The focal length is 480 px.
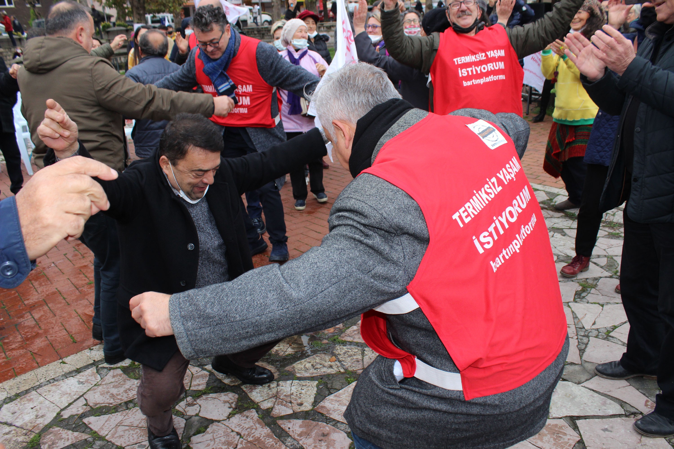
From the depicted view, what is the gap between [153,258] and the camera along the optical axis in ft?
7.89

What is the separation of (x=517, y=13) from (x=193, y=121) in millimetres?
8129

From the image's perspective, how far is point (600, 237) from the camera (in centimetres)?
467

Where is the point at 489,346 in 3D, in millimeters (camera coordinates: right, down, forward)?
(410, 329, 1289)

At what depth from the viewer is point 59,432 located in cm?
267

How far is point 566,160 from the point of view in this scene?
4.65 metres

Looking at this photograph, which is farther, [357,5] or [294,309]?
[357,5]

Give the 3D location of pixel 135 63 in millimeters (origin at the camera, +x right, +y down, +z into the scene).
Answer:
(-2877, -2305, 6855)

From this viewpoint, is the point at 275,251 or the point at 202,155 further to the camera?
the point at 275,251

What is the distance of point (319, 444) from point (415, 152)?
72.2 inches

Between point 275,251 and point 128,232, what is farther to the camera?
point 275,251

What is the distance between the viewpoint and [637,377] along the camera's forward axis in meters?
2.88

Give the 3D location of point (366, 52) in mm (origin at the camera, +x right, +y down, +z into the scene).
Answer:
(272, -1563, 4355)

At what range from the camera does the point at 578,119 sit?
4457 millimetres

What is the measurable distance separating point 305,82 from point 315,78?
0.30ft

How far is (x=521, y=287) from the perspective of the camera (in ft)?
4.45

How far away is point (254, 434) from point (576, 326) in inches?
91.2

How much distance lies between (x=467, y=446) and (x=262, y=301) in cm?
81

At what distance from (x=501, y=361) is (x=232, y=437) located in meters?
1.81

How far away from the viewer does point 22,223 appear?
4.25 ft

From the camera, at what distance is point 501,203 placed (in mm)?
1399

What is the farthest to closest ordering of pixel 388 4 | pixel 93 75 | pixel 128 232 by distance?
pixel 388 4 > pixel 93 75 > pixel 128 232

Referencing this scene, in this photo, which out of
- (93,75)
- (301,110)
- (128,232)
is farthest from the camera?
(301,110)
